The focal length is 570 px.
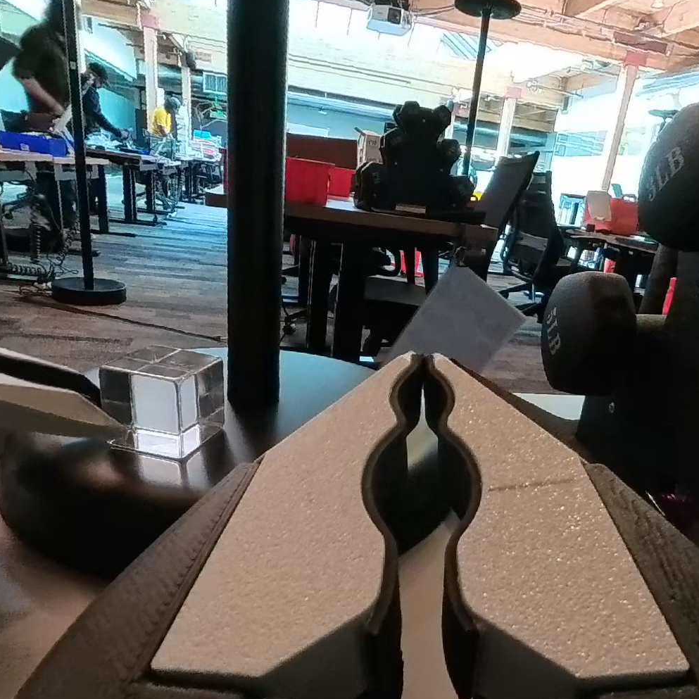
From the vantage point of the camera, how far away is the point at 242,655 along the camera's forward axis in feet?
0.214

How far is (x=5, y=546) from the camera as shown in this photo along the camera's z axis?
0.834ft

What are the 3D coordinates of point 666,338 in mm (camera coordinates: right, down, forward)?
(183, -4, 303)

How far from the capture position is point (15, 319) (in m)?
3.023

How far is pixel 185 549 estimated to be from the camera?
8.2 cm

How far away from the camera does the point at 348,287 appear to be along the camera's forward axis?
161.4cm

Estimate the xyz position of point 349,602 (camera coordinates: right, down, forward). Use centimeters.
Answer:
(0.1, 3.3, 7.0)

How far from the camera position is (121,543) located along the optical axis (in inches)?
9.22

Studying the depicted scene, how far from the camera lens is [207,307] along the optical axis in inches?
143.54

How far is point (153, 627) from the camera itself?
0.231 feet

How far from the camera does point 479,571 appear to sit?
7.2 centimetres

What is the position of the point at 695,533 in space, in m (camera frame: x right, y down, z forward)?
(0.177, 0.095, 0.258)
